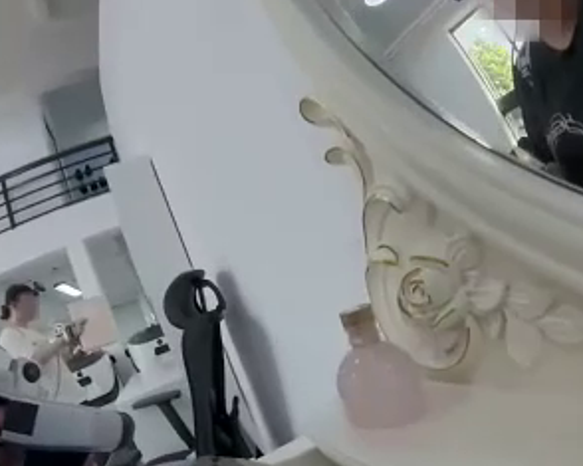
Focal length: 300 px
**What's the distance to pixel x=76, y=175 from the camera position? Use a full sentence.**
From the lens, pixel x=76, y=175 is about 3367 mm away.

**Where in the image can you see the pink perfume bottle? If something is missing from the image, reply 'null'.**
x=381, y=375

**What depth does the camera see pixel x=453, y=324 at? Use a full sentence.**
Along the camera's viewing axis, pixel x=453, y=324 is 245 mm out.

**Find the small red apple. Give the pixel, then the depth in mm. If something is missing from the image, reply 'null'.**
null

